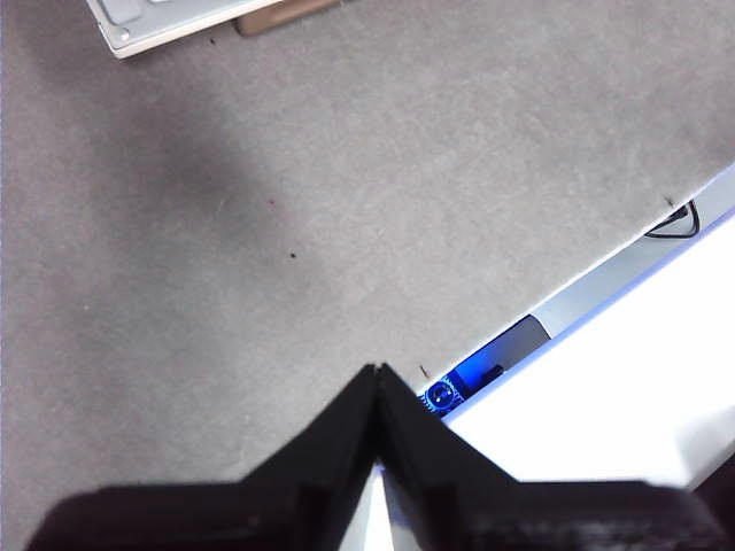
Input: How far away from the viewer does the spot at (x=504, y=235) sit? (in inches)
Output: 13.6 in
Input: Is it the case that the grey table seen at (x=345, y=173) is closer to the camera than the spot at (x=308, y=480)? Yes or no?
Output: No
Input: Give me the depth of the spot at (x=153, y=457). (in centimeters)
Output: 28.7 cm
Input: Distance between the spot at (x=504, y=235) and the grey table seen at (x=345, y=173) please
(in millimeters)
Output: 113 mm
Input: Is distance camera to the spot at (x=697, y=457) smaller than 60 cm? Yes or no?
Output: Yes
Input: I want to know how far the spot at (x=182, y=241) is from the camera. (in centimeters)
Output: 31.0 cm
